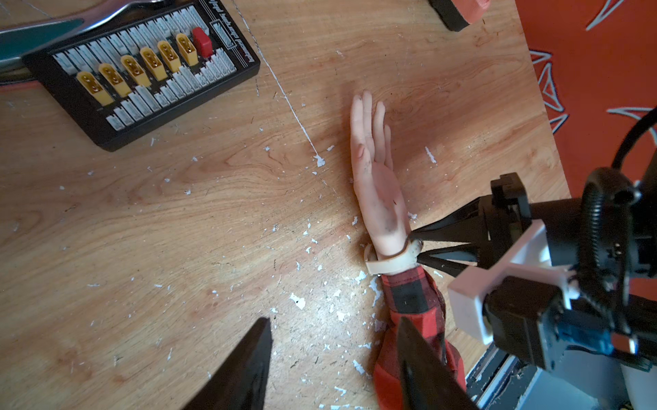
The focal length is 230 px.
Query: Along the direction of approach, how far does the red plaid sleeve lie ahead of the tips?
Result: Estimated 117 mm.
Query: Give me the range from the camera to the black connector board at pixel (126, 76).
Result: Depth: 173 mm.
Query: The gripper must shift which way to line up with the red plaid sleeve, left or right?
Result: It's right for the red plaid sleeve.
